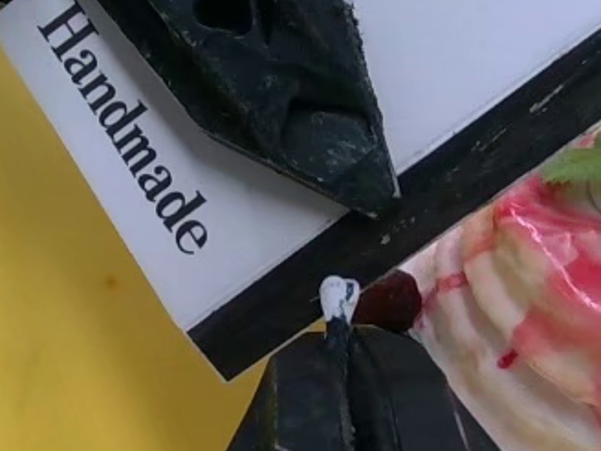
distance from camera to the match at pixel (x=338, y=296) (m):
0.105
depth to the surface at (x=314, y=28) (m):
0.105
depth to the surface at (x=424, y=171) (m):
0.107
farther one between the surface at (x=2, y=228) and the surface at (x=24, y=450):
surface at (x=2, y=228)
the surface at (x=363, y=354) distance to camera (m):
0.090
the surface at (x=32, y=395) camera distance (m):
0.170
